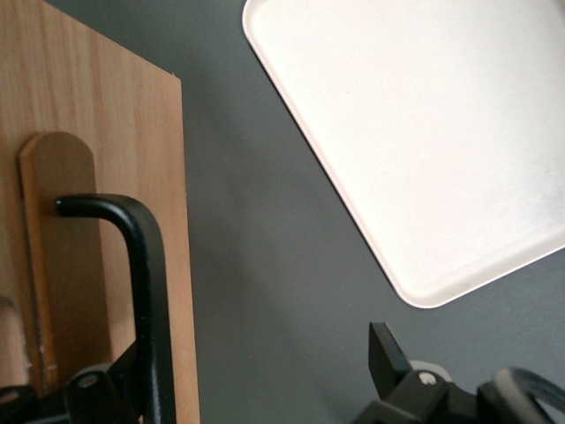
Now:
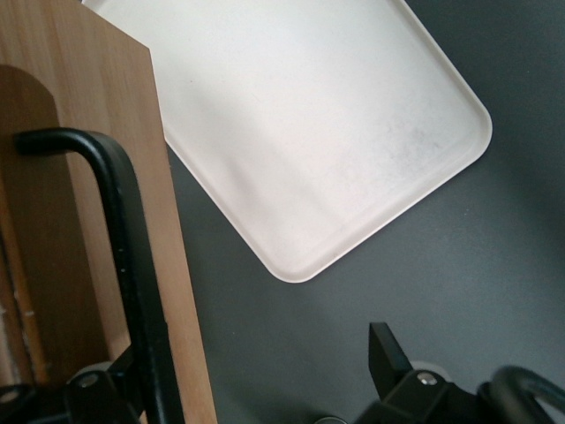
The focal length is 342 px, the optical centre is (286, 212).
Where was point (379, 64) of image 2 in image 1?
[550, 103]
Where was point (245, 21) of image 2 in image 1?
[417, 42]
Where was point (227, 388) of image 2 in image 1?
[326, 402]
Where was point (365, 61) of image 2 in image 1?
[536, 99]
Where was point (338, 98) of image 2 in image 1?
[499, 132]
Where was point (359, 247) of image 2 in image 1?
[492, 281]
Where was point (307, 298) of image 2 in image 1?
[428, 324]
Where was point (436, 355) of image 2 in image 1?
hidden
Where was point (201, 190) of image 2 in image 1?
[338, 203]
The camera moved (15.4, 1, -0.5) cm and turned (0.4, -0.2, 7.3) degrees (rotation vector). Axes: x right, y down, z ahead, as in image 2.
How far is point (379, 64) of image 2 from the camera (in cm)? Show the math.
In image 1: (550, 103)
Lens distortion: small
Without the rotation = (550, 103) rotated by (-0.4, 0.2, -7.3) degrees = (535, 73)
Parallax in x = 535 - 379 = 156 px
Pixels from centre = 535 - 286 = 249 px
Depth = (focal length * move right - pixels from centre * move ahead) / parallax = (342 * 15.4 - 249 * (-0.5)) / 156 = (5266.8 - (-124.5)) / 156 = 5391.3 / 156 = 34.6 cm
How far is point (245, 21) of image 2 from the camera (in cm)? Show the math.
In image 1: (417, 42)
Lens distortion: small
Without the rotation = (417, 42) rotated by (-0.4, 0.2, -7.3) degrees = (395, 29)
Parallax in x = 395 - 245 = 150 px
Pixels from centre = 395 - 286 = 109 px
Depth = (focal length * move right - pixels from centre * move ahead) / parallax = (342 * 15.4 - 109 * (-0.5)) / 150 = (5266.8 - (-54.5)) / 150 = 5321.3 / 150 = 35.5 cm
